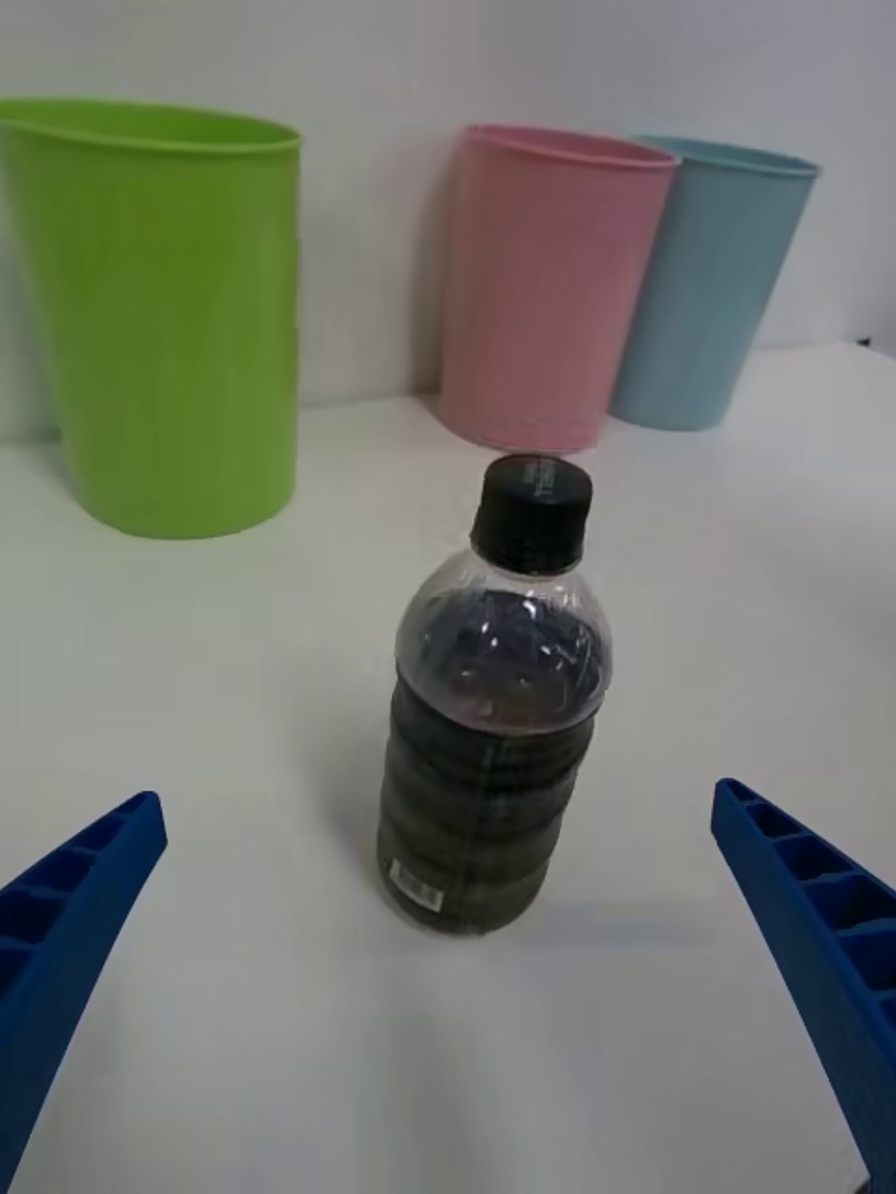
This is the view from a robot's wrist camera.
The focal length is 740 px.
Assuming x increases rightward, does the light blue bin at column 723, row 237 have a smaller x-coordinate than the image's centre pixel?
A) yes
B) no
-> B
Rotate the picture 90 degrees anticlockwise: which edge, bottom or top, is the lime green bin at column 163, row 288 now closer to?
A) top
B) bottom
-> B
